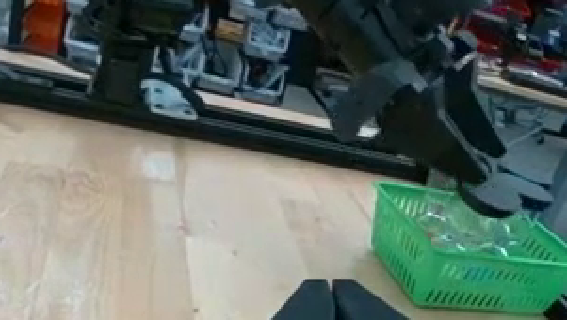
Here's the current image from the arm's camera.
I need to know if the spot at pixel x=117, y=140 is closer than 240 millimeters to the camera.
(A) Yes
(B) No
(B)
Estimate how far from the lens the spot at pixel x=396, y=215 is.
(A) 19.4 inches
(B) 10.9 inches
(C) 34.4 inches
(A)
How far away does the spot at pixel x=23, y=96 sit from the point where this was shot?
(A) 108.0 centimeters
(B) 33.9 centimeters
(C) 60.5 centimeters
(C)
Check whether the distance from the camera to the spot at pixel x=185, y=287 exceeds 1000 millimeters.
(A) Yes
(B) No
(B)
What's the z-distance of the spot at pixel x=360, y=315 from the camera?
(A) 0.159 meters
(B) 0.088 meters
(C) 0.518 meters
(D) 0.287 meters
(B)
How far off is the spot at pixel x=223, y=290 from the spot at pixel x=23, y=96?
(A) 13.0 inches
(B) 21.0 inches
(A)
